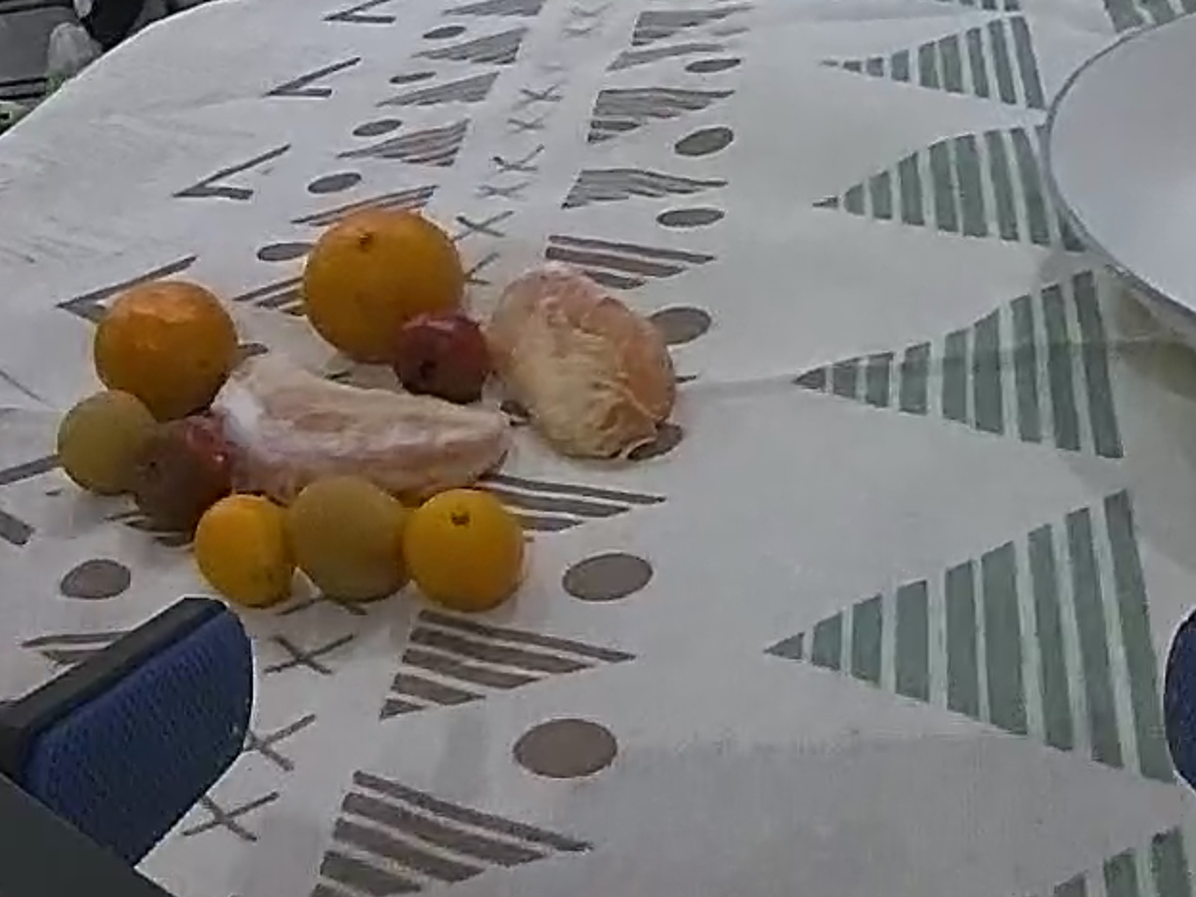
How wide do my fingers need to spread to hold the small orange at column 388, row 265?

4.2 cm

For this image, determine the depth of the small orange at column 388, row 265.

36.2 cm

